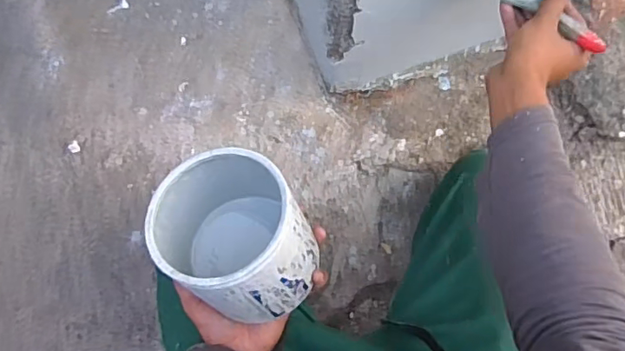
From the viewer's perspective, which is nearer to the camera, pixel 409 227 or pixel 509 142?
pixel 509 142

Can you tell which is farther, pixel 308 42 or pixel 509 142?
pixel 308 42

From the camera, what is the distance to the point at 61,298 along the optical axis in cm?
78.9

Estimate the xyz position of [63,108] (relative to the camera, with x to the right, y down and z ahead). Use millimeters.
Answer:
(-378, -102, 827)

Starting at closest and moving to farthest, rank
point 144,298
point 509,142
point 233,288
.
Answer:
point 233,288 → point 509,142 → point 144,298

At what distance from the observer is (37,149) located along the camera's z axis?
81.9 centimetres

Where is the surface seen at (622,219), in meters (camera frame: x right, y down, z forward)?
(0.471, 0.066, 0.818)

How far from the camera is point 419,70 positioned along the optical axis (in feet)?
2.692

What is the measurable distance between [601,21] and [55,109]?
81.7 cm

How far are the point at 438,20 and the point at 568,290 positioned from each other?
0.487 metres

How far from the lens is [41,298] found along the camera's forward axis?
31.00 inches

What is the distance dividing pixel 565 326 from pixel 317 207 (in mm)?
444

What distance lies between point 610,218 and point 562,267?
46.5cm

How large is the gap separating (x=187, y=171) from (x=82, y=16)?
48.8 cm

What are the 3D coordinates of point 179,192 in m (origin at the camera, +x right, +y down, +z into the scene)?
(-0.123, 0.016, 0.501)

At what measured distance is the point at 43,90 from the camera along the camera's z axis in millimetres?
825

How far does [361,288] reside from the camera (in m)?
0.806

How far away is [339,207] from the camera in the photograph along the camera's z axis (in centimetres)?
80.0

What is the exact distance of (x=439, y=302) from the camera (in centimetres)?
62.0

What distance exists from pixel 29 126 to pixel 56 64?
10.2 centimetres

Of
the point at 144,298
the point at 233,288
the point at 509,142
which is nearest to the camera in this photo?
the point at 233,288

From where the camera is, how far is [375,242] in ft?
2.631
